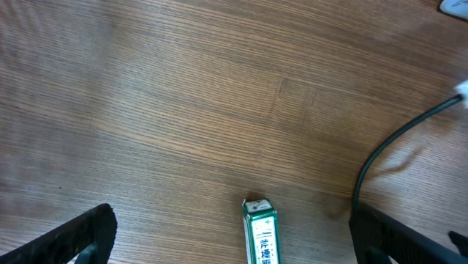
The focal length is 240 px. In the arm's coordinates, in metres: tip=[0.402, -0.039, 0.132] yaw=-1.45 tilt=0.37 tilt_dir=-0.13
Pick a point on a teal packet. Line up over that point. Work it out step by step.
Teal packet: pixel (260, 218)
Going straight down, the gripper lands at: (219, 152)
Offset right in the picture ≈ 0.038 m
Offset up in the picture ≈ -0.058 m
Picture right, in the arm's axes = (cos(yaw), sin(yaw)) = (cos(-1.45), sin(-1.45)) = (0.121, -0.993)
Picture up, in the arm's axes = (-sin(yaw), cos(yaw)) = (0.993, 0.121)
Move = offset right × picture right + offset up × picture up = 0.038 × (0.121, -0.993) + (-0.058) × (0.993, 0.121) = (-0.053, -0.045) m
Goal = tip + move = (0.402, -0.039) + (-0.053, -0.045) = (0.349, -0.084) m
Length of the move = √((-0.053)² + (-0.045)²) = 0.070 m
Lined up to begin with (within 0.02 m)? 0.070 ≥ 0.02, so no
